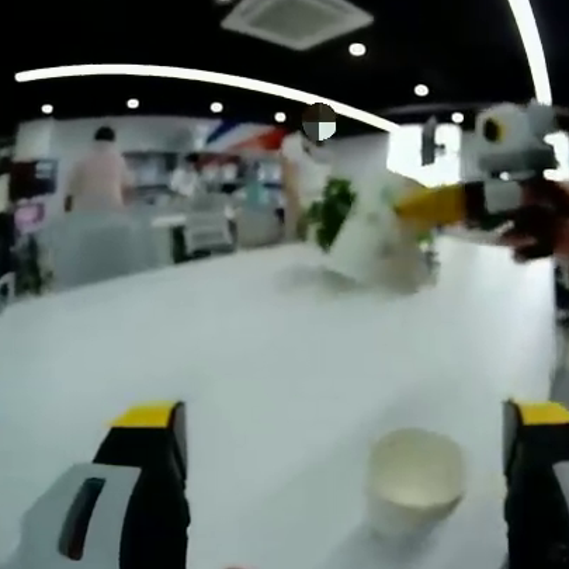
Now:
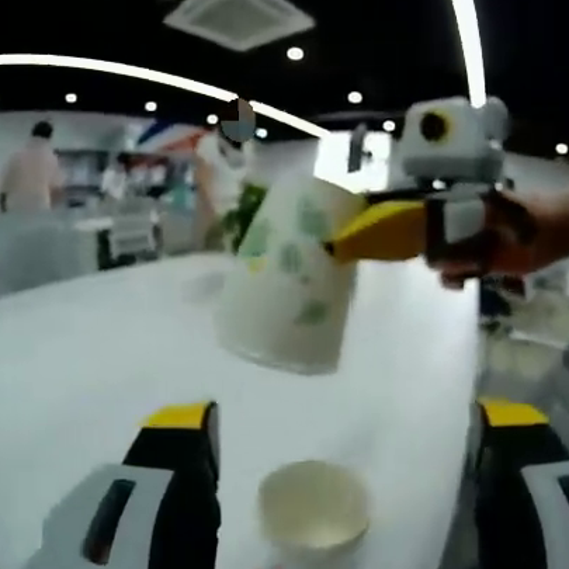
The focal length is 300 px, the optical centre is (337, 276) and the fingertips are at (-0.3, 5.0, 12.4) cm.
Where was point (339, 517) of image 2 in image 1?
[437, 481]
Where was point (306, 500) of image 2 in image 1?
[408, 465]
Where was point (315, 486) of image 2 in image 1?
[417, 452]
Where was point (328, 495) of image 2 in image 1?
[428, 459]
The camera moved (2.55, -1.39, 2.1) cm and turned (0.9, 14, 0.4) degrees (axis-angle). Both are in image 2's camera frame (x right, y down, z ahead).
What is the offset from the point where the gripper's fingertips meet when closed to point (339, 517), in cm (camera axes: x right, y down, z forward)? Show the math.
Match in image 1: (437, 481)
Lens distortion: too large to triangulate
Depth by eye ~ 13.6 cm
Right of the camera ~ 0.1 cm
Down from the camera ~ 14.3 cm
Offset = (right, down, depth) - fingertips = (0.1, 14.3, 13.6) - (-0.3, 5.0, 12.4) = (0.4, 9.3, 1.2) cm
Would closing now pinch that exact spot? no
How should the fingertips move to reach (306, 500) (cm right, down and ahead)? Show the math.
Match in image 1: (408, 465)
Lens distortion: too large to triangulate
Depth by eye ~ 14.9 cm
Right of the camera ~ -1.9 cm
Down from the camera ~ 14.1 cm
Offset = (right, down, depth) - fingertips = (-1.9, 14.1, 14.9) - (-0.3, 5.0, 12.4) = (-1.6, 9.1, 2.5) cm
Would closing now pinch that exact spot? no
